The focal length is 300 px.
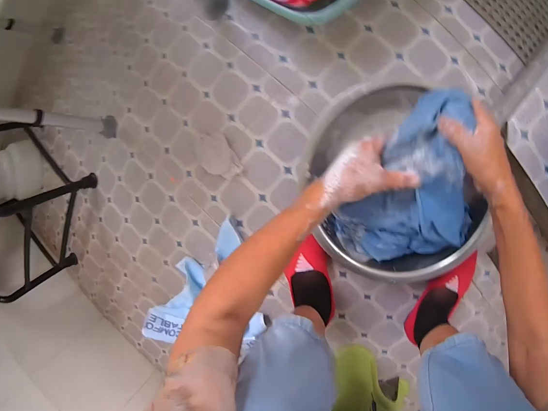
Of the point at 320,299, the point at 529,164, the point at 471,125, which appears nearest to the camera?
the point at 471,125

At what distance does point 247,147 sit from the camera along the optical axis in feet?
1.853

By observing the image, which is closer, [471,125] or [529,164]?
[471,125]

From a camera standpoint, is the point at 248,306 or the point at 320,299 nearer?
the point at 248,306

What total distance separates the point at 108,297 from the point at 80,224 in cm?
24.7

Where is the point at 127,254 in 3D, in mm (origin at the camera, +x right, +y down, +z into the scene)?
(-398, 127, 725)

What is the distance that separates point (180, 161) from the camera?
612mm

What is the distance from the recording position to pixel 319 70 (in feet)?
1.615

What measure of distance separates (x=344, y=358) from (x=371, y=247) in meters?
0.282

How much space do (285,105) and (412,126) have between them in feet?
0.884

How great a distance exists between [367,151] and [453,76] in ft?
0.899

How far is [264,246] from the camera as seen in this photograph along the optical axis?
0.349m

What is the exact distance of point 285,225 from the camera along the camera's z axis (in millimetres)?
358

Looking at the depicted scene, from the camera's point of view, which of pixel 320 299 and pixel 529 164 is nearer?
pixel 529 164

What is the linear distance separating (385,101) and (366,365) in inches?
20.94

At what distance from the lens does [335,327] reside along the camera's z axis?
61.2 cm

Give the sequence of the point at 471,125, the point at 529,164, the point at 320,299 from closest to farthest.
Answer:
the point at 471,125, the point at 529,164, the point at 320,299

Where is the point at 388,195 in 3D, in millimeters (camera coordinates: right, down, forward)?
(169, -15, 415)

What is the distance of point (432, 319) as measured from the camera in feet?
1.578

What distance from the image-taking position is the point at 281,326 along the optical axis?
13.05 inches

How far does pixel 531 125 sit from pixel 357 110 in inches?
11.55

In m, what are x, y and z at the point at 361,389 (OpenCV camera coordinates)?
(0.174, 0.382, 0.510)

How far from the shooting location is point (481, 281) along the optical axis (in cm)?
50.2
